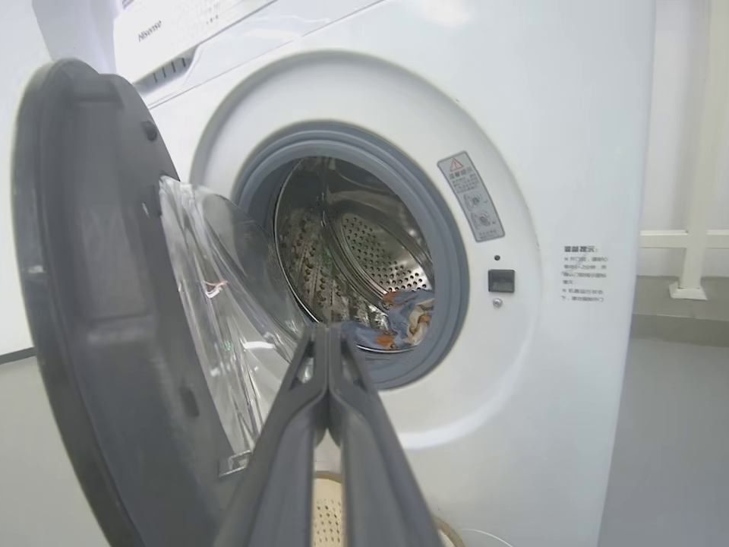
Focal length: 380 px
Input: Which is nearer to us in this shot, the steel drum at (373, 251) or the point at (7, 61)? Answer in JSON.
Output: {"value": "steel drum at (373, 251)"}
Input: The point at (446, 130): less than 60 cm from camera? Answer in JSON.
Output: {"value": true}
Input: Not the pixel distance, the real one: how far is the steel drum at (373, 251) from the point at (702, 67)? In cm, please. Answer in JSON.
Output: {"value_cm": 74.9}
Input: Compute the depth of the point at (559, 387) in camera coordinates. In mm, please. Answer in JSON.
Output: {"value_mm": 343}
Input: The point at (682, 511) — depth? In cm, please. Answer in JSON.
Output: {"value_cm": 56.8}
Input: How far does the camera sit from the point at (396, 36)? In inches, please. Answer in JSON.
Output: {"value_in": 11.5}
